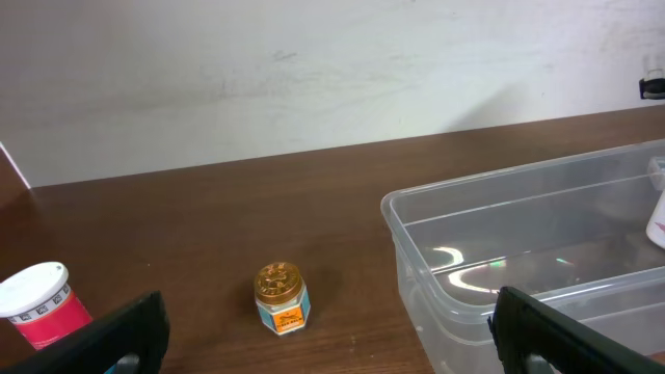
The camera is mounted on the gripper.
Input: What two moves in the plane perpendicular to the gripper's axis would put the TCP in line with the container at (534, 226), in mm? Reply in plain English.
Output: The gripper should go 194 millimeters to the right and 104 millimeters down.
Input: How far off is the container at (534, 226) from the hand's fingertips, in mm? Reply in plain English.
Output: Around 300 millimeters to the container at (534, 226).
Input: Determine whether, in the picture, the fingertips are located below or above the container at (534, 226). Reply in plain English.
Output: The fingertips appear below the container at (534, 226) in the picture.
